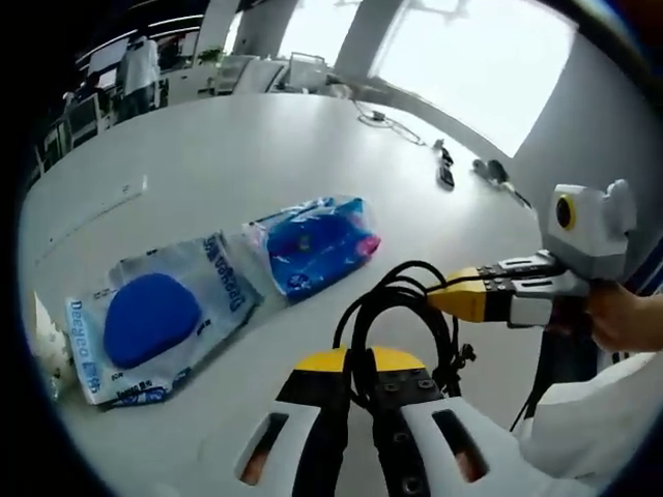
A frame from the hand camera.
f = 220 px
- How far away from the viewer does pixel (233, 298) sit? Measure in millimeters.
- 158 millimeters
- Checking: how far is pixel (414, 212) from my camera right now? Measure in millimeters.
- 364 millimeters
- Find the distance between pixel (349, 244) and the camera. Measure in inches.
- 9.6 inches
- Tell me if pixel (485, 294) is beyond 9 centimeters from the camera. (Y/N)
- Y
